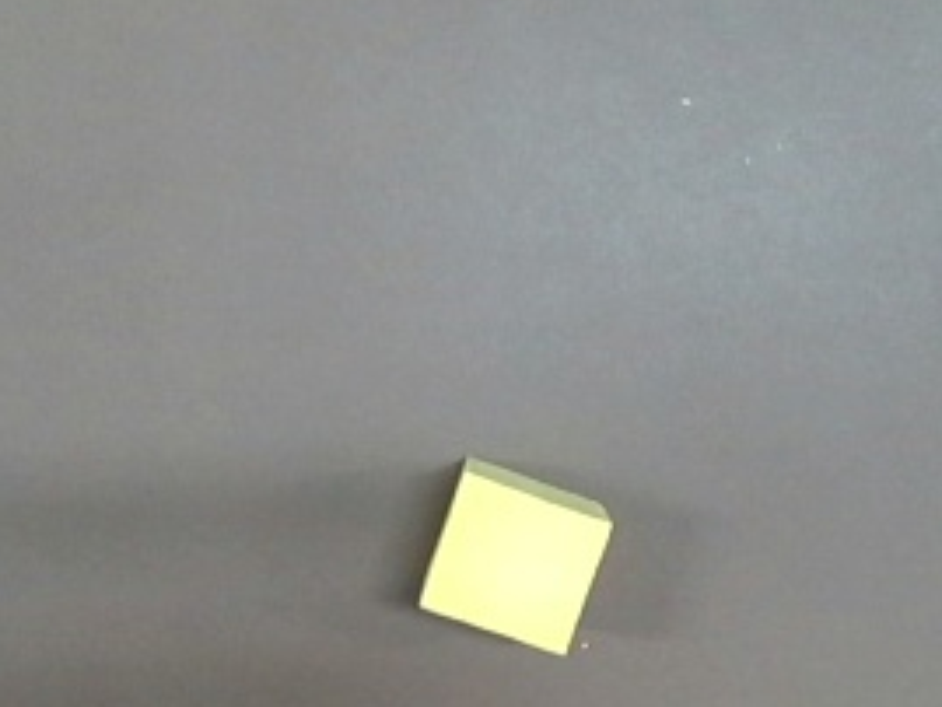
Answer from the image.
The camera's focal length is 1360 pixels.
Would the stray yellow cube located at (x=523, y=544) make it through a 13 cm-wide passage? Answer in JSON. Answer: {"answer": true}
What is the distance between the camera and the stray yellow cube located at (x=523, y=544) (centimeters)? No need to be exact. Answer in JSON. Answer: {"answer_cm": 54}
